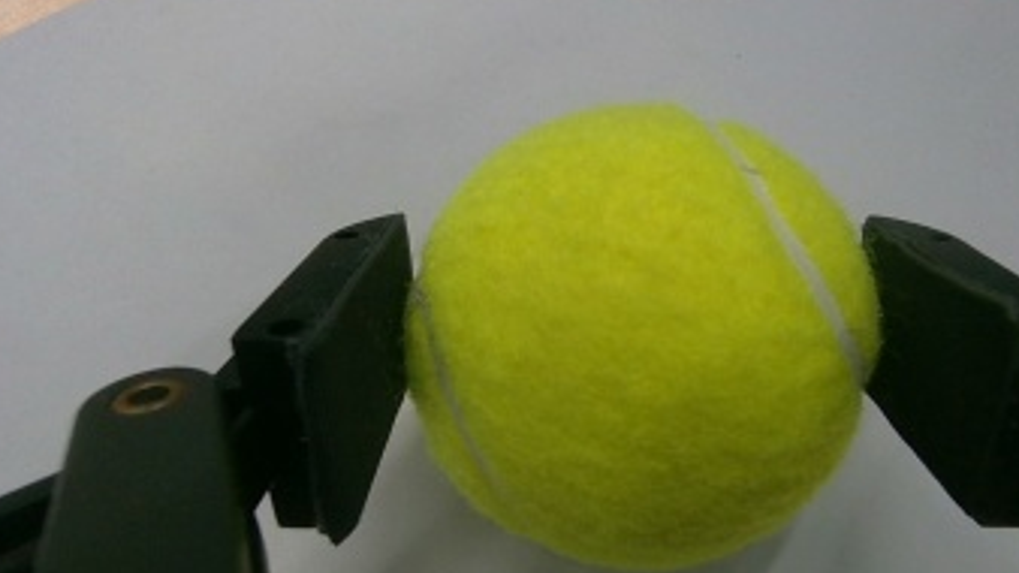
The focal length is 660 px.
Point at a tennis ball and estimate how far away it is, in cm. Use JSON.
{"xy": [640, 324], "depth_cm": 7.3}
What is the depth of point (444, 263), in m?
0.085
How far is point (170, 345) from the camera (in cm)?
12.4
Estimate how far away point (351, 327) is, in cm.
8.3
